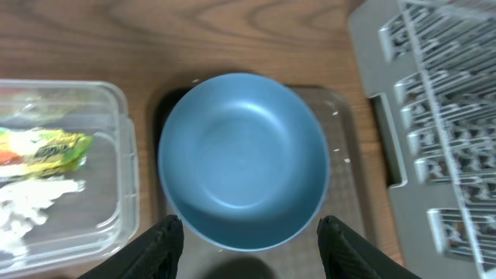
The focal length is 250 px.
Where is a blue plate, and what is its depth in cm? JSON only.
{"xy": [245, 167], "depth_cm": 33.0}
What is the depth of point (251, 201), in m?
0.323
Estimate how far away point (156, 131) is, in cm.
30.5
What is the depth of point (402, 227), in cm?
38.2
